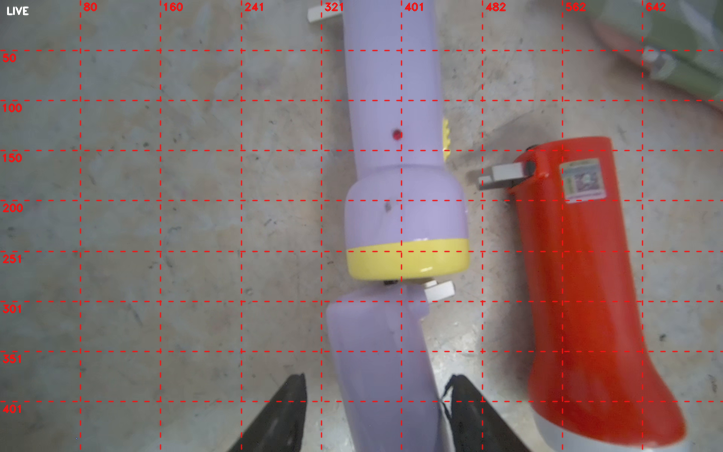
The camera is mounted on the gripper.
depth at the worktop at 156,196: 10.7 cm
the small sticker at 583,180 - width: 1.5 cm
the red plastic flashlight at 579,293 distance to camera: 9.3 cm
